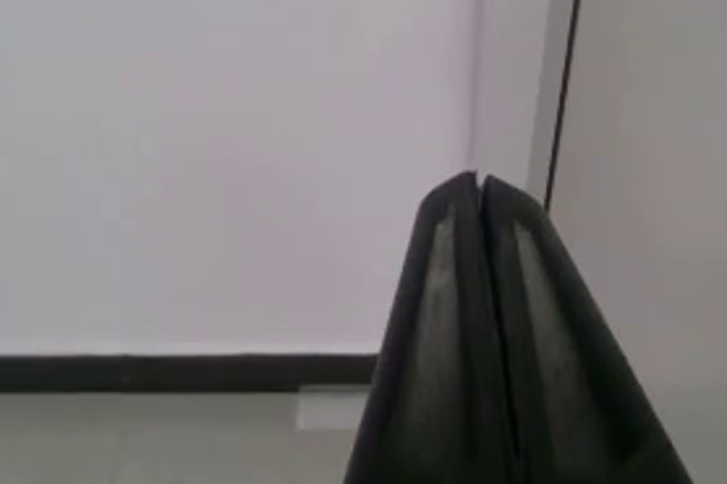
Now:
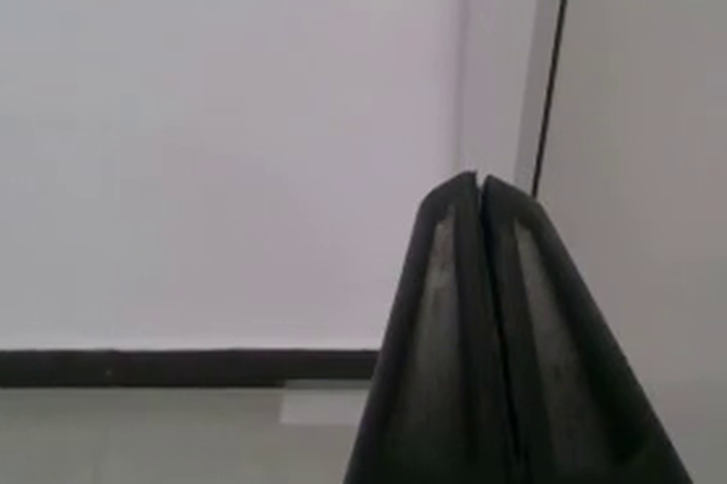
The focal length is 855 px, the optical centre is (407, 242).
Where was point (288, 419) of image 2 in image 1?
[303, 425]
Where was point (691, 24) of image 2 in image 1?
[704, 27]
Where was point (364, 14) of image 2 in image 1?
[378, 19]
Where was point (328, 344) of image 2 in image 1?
[342, 348]
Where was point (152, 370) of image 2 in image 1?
[169, 374]
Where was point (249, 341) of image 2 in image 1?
[265, 345]
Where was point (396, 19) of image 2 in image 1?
[409, 24]
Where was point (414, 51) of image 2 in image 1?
[427, 55]
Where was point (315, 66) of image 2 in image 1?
[329, 72]
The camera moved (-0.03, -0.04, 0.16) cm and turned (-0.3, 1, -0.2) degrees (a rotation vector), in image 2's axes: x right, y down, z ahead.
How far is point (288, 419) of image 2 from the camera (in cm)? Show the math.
Same point in image 1: (303, 425)
Lens distortion: small
Without the rotation = (303, 425) rotated by (0.3, -1, 0.2) degrees = (287, 420)
Shift in x = 287 − 288 = -1 px, too small to triangulate
Depth by eye ≈ 85.3 cm
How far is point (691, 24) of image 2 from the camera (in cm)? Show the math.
Same point in image 1: (704, 27)
Lens distortion: small
Without the rotation = (704, 27) rotated by (0.3, -1, 0.2) degrees = (689, 25)
Shift in x = 689 − 691 = -2 px, too small to triangulate
Depth by eye ≈ 28.5 cm
